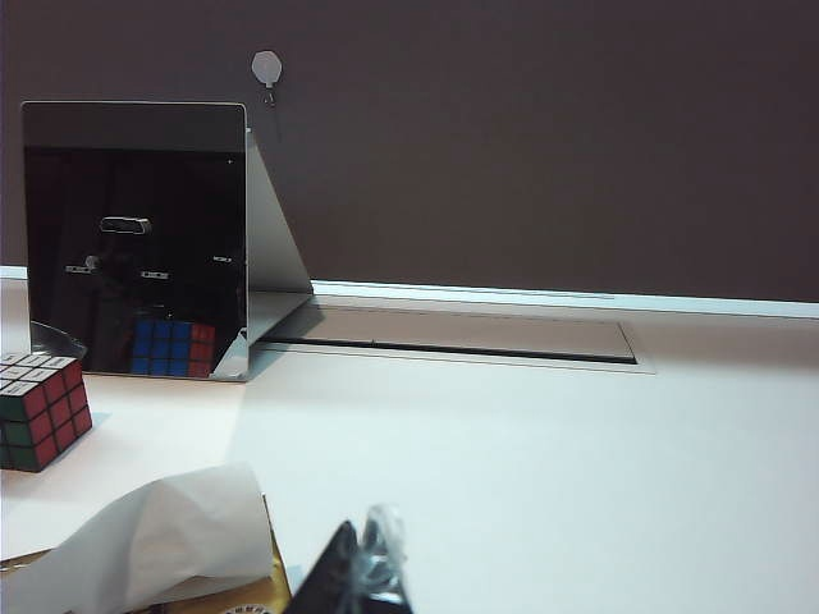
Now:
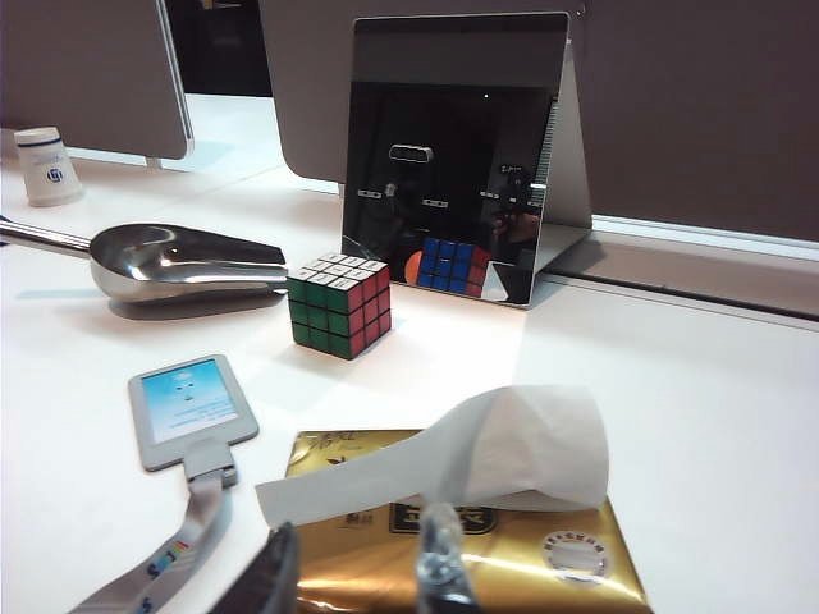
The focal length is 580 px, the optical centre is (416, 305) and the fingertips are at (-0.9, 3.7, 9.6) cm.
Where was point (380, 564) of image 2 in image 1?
out of view
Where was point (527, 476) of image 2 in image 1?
[189, 564]
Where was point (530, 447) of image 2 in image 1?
[188, 534]
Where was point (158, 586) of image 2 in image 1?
out of view
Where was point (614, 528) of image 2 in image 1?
[286, 590]
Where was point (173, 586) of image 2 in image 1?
out of view
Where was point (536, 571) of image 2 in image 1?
out of view
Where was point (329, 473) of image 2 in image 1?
out of view
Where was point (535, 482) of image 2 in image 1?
[197, 568]
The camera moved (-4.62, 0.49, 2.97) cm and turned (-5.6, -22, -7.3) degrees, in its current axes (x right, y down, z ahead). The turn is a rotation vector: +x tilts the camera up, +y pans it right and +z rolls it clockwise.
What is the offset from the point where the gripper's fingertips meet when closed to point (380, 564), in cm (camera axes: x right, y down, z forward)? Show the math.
In image 1: out of view, so can't triangulate
Depth ≈ 20.2 cm
Right of the camera = (x − centre x) × depth ÷ focal length = (380 − 416) × 20.2 ÷ 580 = -1.3 cm
Down from the camera = (y − centre y) × depth ÷ focal length = (564 − 305) × 20.2 ÷ 580 = 9.0 cm
Offset = (right, down, depth) − fingertips = (-1.3, 9.0, 20.2) − (-0.9, 3.7, 9.6) = (-0.4, 5.3, 10.6) cm
Between the fingers? no
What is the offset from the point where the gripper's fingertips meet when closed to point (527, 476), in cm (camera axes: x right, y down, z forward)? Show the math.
In image 1: (189, 564)
Lens distortion: small
Without the rotation = (189, 564) rotated by (5.6, 22, 7.3) degrees = (402, 468)
Shift in x = 402 − 527 = -125 px
Pixels from centre = 402 − 416 = -14 px
Depth = (focal length × move right − pixels from centre × move ahead) ÷ shift = (580 × (-4.62) − (-14) × 2.97) ÷ (-125) = (-2679.6 − (-41.58)) ÷ (-125) = -2638.02 ÷ (-125) = 21.1 cm
Right of the camera = (x − centre x) × depth ÷ focal length = (527 − 416) × 21.1 ÷ 580 = 4.0 cm
Down from the camera = (y − centre y) × depth ÷ focal length = (476 − 305) × 21.1 ÷ 580 = 6.2 cm
Offset = (right, down, depth) − fingertips = (4.0, 6.2, 21.1) − (-0.9, 3.7, 9.6) = (4.9, 2.5, 11.5) cm
Between the fingers? no
